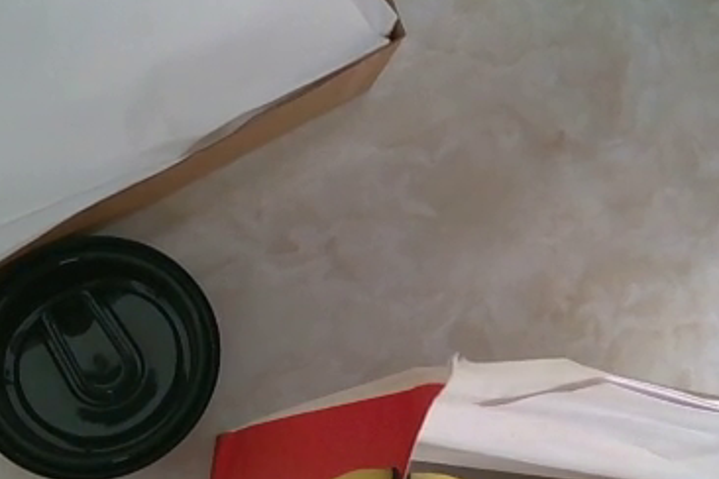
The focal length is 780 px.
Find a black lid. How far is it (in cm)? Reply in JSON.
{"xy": [91, 348], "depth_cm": 29.3}
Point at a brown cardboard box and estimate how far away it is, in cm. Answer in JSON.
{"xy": [311, 103], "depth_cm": 33.1}
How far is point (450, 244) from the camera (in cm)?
37.2
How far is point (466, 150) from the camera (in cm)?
38.5
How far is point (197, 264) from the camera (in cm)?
33.6
